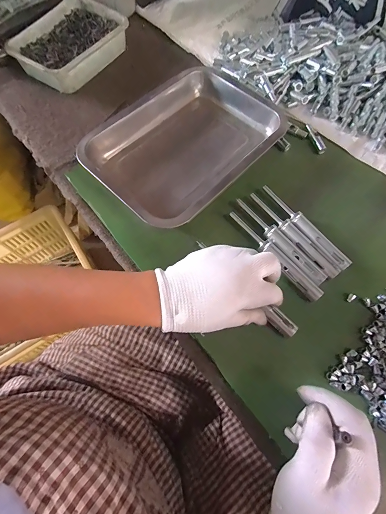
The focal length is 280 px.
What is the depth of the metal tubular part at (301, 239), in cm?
34.8
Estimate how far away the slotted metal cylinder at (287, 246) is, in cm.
34.3
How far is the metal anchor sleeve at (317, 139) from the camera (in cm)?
40.6
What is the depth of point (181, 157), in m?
0.36
